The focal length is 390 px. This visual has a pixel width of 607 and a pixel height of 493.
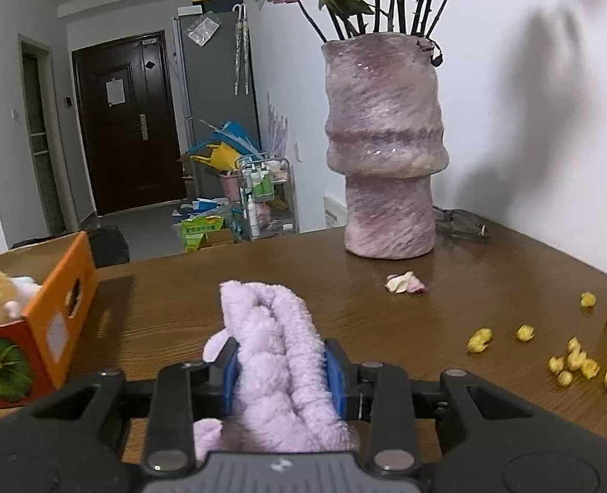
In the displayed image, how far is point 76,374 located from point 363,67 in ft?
1.21

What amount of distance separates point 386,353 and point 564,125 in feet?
1.11

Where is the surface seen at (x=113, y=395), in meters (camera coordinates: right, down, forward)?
(-0.043, 0.034, 0.075)

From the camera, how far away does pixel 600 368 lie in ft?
0.65

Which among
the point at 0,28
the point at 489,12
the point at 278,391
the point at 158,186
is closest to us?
the point at 278,391

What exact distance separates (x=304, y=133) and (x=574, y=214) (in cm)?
131.0

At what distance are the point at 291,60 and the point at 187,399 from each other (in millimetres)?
1691

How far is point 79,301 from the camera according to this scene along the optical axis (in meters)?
0.33

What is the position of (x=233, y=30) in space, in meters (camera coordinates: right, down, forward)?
(-0.495, -1.601, 2.503)

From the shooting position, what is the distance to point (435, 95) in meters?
0.36

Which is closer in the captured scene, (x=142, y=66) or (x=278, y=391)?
(x=278, y=391)

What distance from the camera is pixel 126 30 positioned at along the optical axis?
3.62m

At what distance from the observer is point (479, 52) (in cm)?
45.8

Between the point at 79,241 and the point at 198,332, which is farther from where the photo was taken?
the point at 79,241

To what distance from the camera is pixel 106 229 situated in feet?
3.49

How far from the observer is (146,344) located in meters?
0.29

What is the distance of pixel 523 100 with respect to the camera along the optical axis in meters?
0.41

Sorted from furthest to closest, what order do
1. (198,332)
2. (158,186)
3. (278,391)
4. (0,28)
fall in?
(158,186), (0,28), (198,332), (278,391)

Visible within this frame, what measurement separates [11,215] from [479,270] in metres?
3.02

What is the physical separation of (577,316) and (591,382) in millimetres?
90

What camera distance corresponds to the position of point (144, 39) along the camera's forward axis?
12.245 feet

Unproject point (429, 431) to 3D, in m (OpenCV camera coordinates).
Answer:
(0.064, 0.092, 0.171)

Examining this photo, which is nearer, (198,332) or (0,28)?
(198,332)
